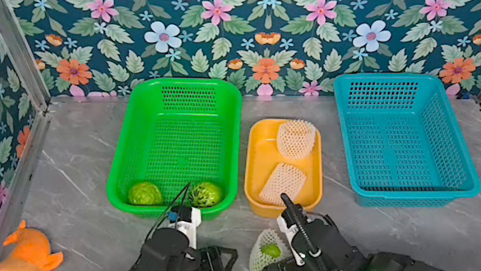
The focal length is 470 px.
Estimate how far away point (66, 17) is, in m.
1.074
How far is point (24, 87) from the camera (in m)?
1.194
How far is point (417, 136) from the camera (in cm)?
114.5
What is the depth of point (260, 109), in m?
1.217
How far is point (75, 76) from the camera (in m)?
1.218
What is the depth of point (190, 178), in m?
1.063
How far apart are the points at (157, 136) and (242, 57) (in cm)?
28.9
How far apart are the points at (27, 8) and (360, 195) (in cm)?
84.1
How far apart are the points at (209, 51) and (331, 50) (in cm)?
30.5
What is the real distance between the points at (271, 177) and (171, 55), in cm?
39.7
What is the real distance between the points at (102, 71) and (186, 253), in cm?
67.4
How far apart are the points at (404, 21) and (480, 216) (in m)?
0.468
